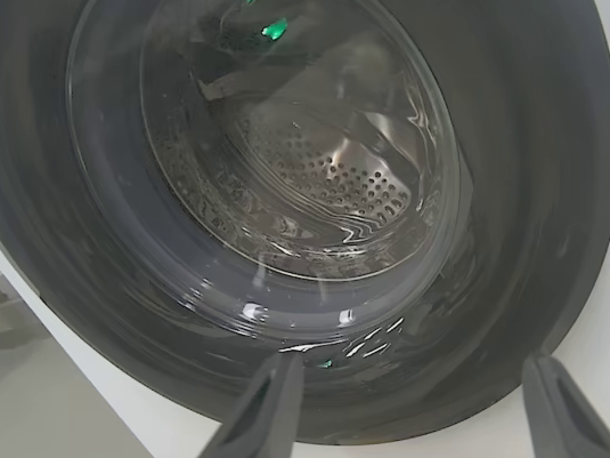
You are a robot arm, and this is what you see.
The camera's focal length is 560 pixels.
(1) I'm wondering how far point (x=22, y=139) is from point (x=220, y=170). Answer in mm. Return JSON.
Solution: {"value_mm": 143}
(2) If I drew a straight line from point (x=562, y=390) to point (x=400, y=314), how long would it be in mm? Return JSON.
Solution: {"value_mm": 371}
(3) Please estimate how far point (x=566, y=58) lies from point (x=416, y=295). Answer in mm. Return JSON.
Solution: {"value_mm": 214}
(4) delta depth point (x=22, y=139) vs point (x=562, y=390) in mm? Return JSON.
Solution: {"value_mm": 380}
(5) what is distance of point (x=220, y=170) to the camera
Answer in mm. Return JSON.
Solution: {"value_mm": 501}
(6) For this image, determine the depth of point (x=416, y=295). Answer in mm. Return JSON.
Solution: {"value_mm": 447}
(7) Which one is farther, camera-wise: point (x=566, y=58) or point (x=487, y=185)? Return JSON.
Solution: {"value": "point (x=487, y=185)"}
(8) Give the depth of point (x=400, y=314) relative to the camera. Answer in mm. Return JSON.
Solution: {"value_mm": 455}
